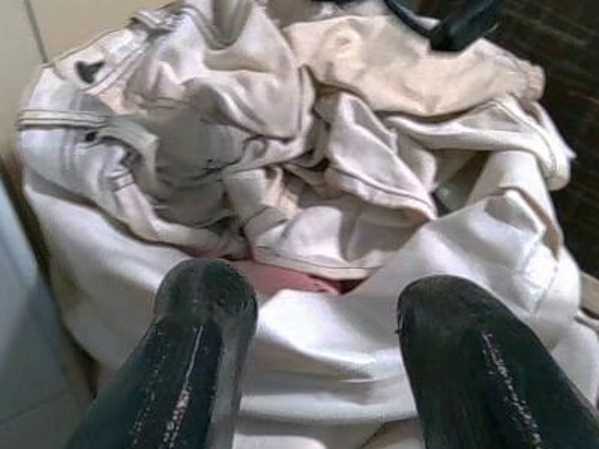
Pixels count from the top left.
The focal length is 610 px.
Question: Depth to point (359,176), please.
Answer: ~0.411m

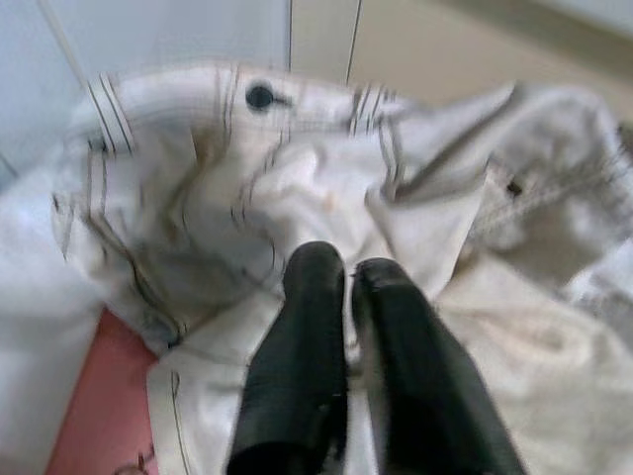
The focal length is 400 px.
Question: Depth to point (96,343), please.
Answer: ~0.199m

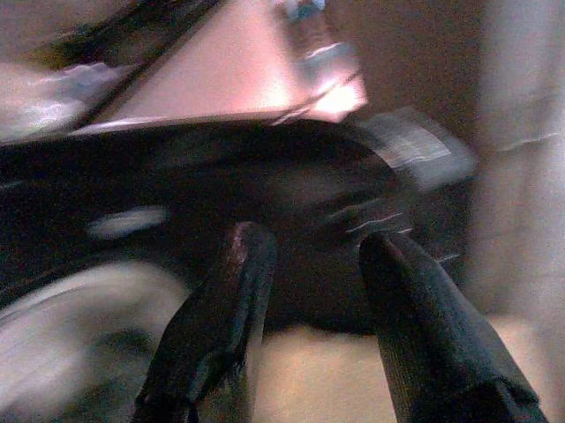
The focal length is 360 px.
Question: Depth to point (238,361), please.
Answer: ~0.061m

